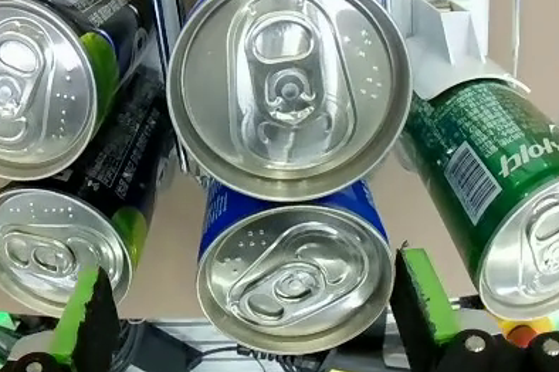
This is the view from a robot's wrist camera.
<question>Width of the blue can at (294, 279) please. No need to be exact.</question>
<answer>Around 49 millimeters.</answer>
